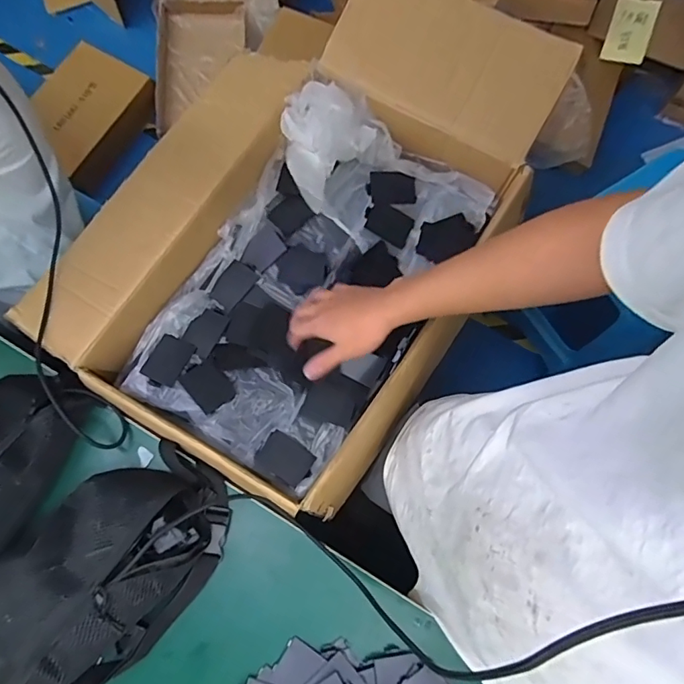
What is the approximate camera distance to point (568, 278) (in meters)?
0.414

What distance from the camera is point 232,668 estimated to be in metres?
0.498

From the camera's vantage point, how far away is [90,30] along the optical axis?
1765 mm

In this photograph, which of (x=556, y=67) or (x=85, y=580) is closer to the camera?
(x=85, y=580)

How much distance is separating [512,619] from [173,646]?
37.0cm

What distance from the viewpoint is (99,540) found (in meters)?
0.480

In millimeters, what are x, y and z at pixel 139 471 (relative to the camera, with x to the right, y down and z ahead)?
(-230, 148, 541)

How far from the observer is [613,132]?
1.725 metres

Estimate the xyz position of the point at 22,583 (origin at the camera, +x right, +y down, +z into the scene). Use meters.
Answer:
(-0.327, 0.247, 0.471)

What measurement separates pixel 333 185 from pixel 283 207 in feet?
0.265

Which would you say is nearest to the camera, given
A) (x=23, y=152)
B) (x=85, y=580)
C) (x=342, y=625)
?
(x=85, y=580)

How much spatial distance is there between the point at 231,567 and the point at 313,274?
375 mm

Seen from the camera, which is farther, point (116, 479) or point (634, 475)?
point (116, 479)

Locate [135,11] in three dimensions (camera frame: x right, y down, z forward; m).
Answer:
(-0.705, -1.112, 1.740)

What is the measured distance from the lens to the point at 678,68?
1554 mm

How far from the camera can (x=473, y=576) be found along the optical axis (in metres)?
0.373

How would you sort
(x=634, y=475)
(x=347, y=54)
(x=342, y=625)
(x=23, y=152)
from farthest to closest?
(x=347, y=54) → (x=23, y=152) → (x=342, y=625) → (x=634, y=475)

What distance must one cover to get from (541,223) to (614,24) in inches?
59.72

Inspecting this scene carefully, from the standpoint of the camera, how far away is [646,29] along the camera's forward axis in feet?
5.043

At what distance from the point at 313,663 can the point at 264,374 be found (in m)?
0.327

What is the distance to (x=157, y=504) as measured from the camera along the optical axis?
50.0 cm

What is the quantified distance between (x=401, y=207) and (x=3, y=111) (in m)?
0.484

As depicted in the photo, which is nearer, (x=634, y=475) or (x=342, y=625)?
(x=634, y=475)
